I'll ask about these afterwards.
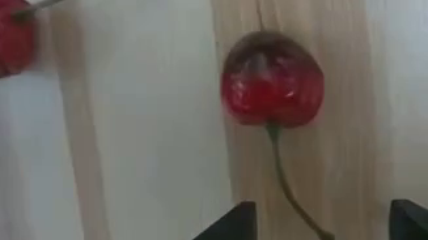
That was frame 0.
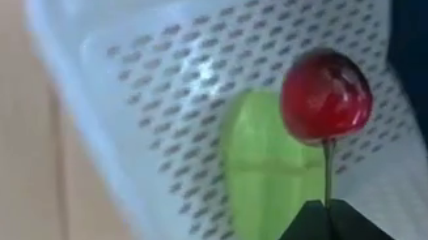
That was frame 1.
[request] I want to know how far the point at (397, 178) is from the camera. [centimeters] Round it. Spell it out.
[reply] twenty-four centimetres
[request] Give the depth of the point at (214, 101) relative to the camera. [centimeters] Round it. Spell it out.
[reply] twenty centimetres
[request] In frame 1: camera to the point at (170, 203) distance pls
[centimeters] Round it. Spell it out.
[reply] twenty centimetres
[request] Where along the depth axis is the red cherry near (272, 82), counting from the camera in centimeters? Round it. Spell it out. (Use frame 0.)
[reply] nine centimetres
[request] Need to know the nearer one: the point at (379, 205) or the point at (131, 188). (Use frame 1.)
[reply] the point at (131, 188)
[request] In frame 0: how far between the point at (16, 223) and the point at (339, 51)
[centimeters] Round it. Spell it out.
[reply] ten centimetres
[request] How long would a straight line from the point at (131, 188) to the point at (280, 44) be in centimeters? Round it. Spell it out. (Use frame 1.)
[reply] ten centimetres
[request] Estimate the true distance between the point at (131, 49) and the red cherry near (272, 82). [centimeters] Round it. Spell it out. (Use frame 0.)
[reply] four centimetres
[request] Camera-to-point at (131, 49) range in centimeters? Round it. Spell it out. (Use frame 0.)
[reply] twelve centimetres
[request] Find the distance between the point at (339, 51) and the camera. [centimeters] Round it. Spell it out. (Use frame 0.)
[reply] ten centimetres
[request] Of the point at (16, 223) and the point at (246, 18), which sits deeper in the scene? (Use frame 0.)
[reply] the point at (16, 223)
